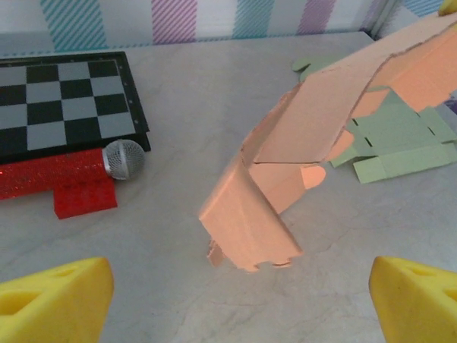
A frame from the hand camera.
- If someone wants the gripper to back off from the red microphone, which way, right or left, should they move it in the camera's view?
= right
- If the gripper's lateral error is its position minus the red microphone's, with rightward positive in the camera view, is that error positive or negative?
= positive
